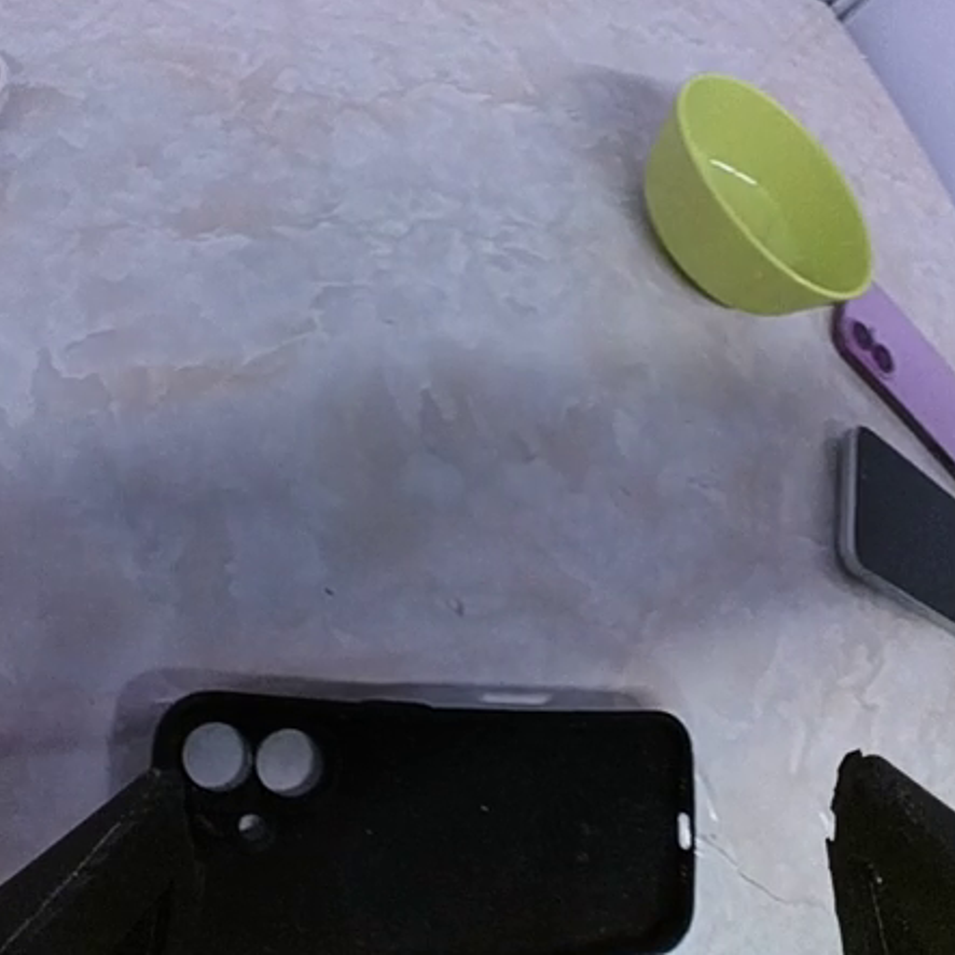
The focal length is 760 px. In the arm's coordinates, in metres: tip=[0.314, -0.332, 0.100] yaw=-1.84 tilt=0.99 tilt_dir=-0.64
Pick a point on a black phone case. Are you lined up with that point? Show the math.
Black phone case: pixel (453, 831)
Where the gripper would land, going straight down: (328, 792)
Error right in the image ~ 0.034 m
Error up in the image ~ -0.010 m
Image right, in the arm's axes = (cos(yaw), sin(yaw)) = (cos(-1.84), sin(-1.84)) = (-0.266, -0.964)
Image up, in the arm's axes = (-sin(yaw), cos(yaw)) = (0.964, -0.266)
Move = error right * image right + error up * image up = 0.034 * (-0.266, -0.964) + (-0.010) * (0.964, -0.266) = (-0.019, -0.030) m
New position = tip + move = (0.314, -0.332) + (-0.019, -0.030) = (0.295, -0.362) m
Length of the move = sqrt((-0.019)**2 + (-0.030)**2) = 0.036 m
Lined up (within 0.02 m)? 0.036 >= 0.02, so no
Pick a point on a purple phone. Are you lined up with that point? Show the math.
Purple phone: pixel (876, 339)
Where the gripper would land, going straight down: (328, 792)
Error right in the image ~ 0.266 m
Error up in the image ~ 0.201 m
Image right, in the arm's axes = (cos(yaw), sin(yaw)) = (cos(-1.84), sin(-1.84)) = (-0.266, -0.964)
Image up, in the arm's axes = (-sin(yaw), cos(yaw)) = (0.964, -0.266)
Move = error right * image right + error up * image up = 0.266 * (-0.266, -0.964) + 0.201 * (0.964, -0.266) = (0.123, -0.310) m
New position = tip + move = (0.314, -0.332) + (0.123, -0.310) = (0.437, -0.642) m
Length of the move = sqrt(0.123**2 + (-0.310)**2) = 0.334 m
Lined up (within 0.02 m)? 0.334 >= 0.02, so no
